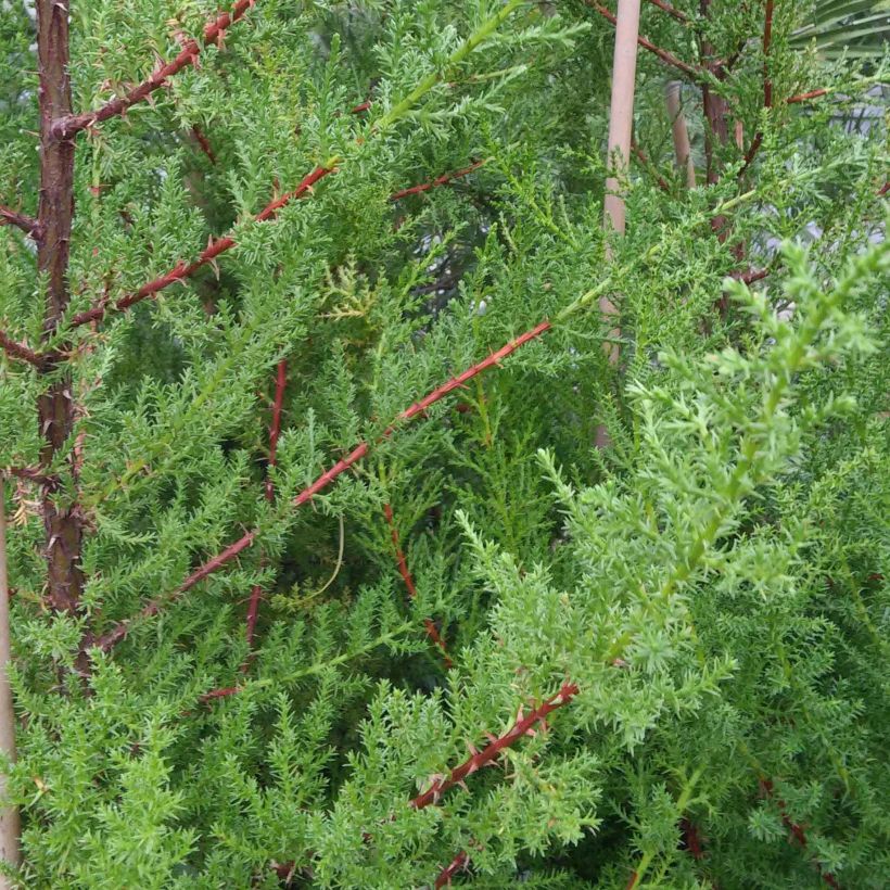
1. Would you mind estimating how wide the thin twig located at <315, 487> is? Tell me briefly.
To grasp the thin twig located at <315, 487>, the gripper must open about 0.5 centimeters.
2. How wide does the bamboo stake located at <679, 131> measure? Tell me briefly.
Measured across, the bamboo stake located at <679, 131> comes to 1.1 centimeters.
